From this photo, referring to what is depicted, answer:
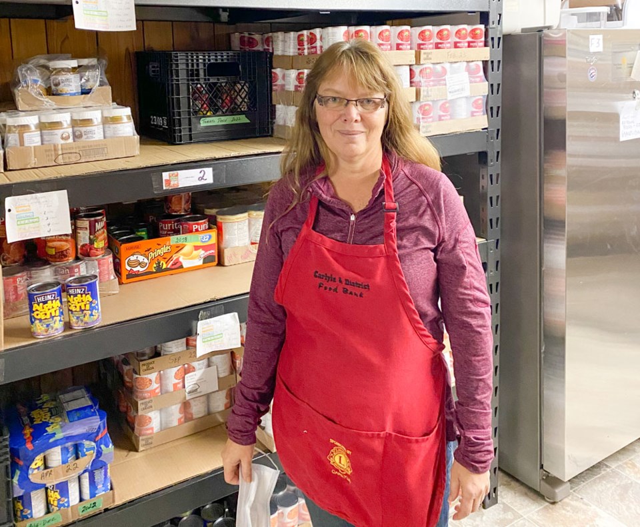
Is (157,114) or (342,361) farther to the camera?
(157,114)

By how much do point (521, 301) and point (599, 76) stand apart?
81cm

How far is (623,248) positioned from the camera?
2.48m

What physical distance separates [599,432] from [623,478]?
0.23m

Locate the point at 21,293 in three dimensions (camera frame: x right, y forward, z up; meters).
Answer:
(-0.75, 1.73, -0.08)

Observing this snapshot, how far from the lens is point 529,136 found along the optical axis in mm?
2318

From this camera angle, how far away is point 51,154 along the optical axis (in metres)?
1.59

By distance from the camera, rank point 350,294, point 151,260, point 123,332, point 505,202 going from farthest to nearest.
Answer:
1. point 505,202
2. point 151,260
3. point 123,332
4. point 350,294

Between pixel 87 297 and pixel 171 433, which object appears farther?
pixel 171 433

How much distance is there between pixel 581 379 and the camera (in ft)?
8.17

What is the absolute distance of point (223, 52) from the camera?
1938 millimetres

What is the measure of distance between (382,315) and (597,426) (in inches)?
64.4

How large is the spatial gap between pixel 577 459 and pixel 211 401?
140 cm

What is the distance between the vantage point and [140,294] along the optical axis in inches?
72.8

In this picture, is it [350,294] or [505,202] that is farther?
[505,202]

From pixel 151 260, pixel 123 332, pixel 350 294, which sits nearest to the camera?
pixel 350 294

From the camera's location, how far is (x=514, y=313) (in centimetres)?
255

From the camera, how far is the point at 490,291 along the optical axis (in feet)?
7.68

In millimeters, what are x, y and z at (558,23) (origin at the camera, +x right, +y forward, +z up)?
(828, 2406, 834)

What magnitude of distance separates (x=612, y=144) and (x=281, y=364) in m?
1.47

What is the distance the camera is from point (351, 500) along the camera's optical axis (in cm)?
147

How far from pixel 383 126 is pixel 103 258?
33.7 inches

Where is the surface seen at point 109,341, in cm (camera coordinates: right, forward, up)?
(-50, 164, -18)
